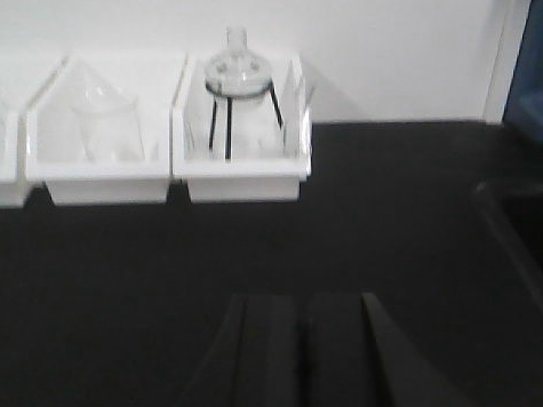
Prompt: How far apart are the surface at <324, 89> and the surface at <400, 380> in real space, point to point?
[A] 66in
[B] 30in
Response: [B] 30in

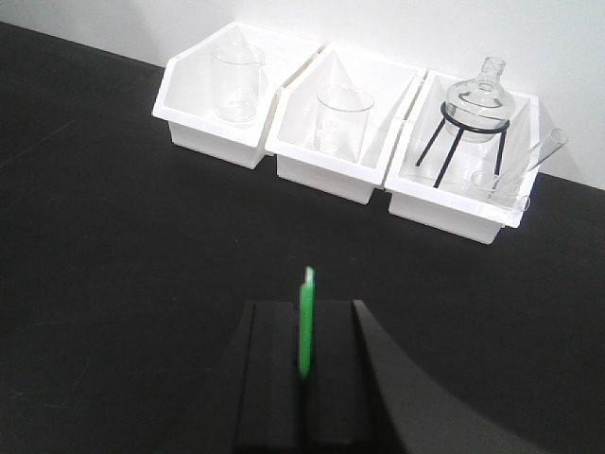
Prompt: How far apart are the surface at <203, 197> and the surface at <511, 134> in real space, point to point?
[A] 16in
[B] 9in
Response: [A] 16in

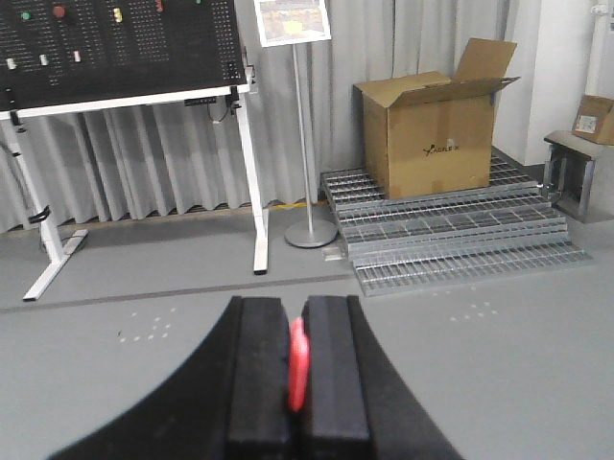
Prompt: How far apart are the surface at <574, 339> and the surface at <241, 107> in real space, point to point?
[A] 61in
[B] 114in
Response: [A] 61in

